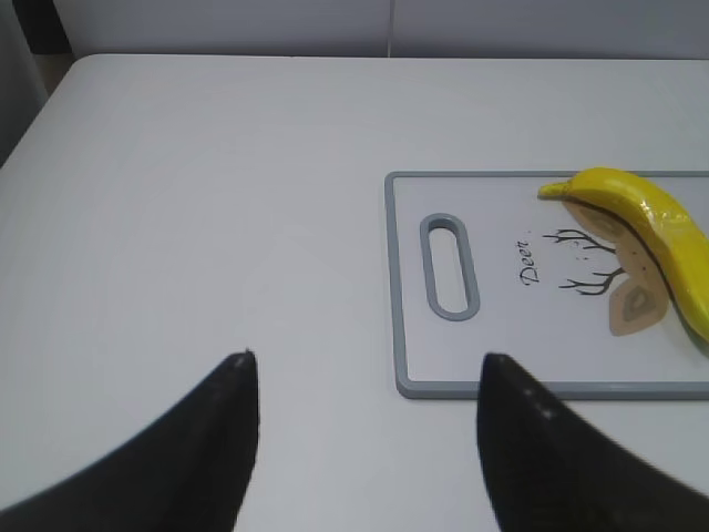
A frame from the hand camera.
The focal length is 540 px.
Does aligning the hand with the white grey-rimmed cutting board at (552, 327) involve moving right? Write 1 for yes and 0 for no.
1
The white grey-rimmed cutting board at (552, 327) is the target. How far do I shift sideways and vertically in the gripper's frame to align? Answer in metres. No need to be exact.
Go 0.14 metres right and 0.12 metres down.
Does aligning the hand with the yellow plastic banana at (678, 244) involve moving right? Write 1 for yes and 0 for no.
1
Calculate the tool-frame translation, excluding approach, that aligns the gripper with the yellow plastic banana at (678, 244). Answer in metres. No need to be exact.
It's 0.24 metres right and 0.07 metres down.
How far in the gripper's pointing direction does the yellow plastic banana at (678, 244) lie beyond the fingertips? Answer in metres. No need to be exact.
About 0.29 metres.
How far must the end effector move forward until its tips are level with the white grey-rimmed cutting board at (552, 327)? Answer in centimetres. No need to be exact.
About 26 centimetres, forward only.
